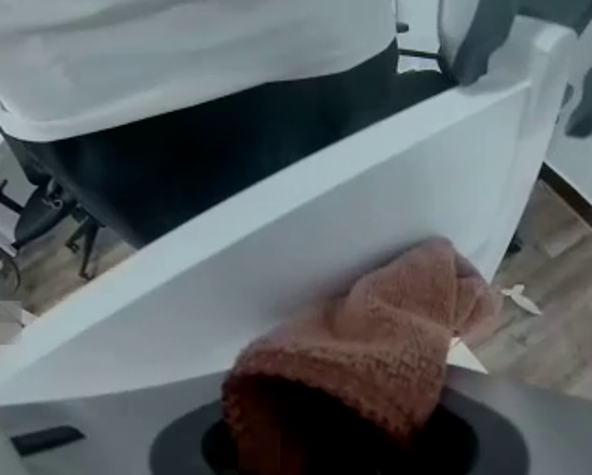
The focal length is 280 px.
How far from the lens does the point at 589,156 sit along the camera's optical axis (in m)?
0.570

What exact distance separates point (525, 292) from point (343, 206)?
3.009ft

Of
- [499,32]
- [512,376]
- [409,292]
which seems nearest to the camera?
[499,32]

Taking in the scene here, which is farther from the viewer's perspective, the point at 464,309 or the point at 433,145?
the point at 464,309

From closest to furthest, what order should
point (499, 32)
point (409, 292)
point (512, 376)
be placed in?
point (499, 32), point (409, 292), point (512, 376)

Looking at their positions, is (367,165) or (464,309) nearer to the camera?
(367,165)

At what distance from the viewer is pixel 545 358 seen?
55.8 cm

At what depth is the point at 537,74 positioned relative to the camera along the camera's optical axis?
0.053 metres

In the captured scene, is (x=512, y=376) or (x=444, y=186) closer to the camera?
(x=444, y=186)

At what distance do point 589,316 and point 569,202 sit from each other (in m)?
0.432

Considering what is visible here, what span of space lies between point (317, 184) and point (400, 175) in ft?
0.071

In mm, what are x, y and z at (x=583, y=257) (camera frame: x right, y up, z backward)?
(943, -95, -624)

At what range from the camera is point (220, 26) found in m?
0.124

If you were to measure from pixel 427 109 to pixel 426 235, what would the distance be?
0.155 ft

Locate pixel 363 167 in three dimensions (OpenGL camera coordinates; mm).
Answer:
(15, 16, -60)

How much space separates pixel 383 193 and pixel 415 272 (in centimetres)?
4.0

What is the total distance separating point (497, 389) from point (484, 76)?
0.307 ft

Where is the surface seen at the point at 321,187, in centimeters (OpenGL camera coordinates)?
(0.6, 1.1, -6.1)

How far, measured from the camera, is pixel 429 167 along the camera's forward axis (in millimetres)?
67

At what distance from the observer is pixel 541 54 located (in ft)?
0.155

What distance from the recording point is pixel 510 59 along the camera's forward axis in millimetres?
56

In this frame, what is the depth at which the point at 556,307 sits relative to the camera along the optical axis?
0.603m

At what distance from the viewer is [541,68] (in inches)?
2.00
